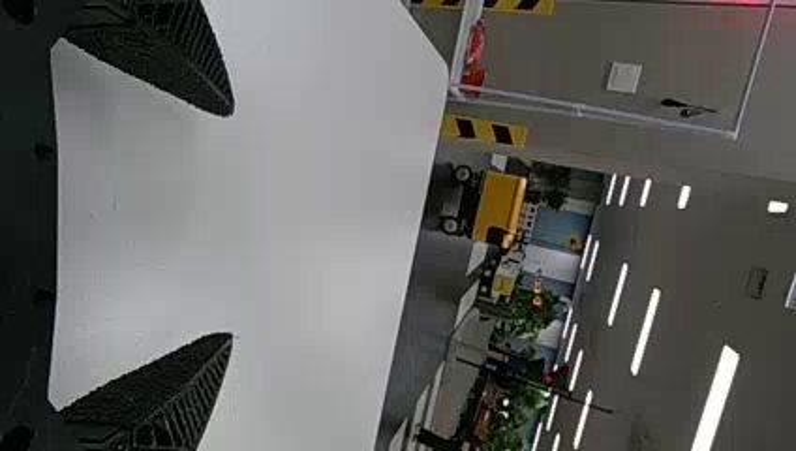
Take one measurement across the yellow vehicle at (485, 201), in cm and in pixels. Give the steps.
Actual size ≈ 69.7 cm
Endpoints: (476, 239), (493, 172)
Size in pixels = √((493 − 476)² + (239 − 172)²) = 69 px
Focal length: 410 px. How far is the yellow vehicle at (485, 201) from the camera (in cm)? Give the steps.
Depth = focal length × actual size / size in pixels = 410 × 69.7 / 69 = 414.2 cm
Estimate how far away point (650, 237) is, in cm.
674.8
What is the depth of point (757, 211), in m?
3.59
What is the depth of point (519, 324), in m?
8.94
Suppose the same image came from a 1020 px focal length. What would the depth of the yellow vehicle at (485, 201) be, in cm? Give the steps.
Depth = focal length × actual size / size in pixels = 1020 × 69.7 / 69 = 1030.3 cm
